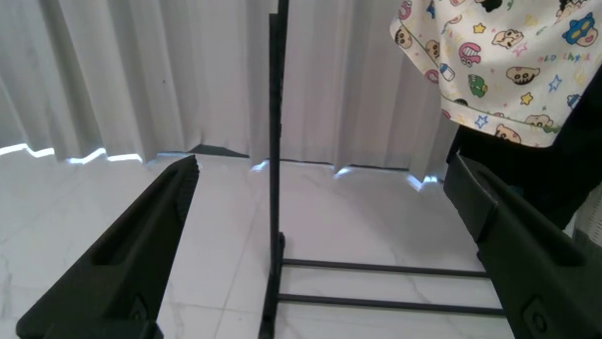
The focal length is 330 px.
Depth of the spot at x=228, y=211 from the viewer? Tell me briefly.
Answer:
1.25 m, roughly.
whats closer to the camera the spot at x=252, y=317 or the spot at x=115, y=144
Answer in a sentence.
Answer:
It's the spot at x=252, y=317.
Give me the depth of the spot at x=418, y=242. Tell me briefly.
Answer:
Close to 1.18 m.
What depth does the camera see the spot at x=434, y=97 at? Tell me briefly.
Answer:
1.36 m.
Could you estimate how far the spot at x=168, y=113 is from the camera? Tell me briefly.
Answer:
Roughly 1.55 m from the viewpoint.
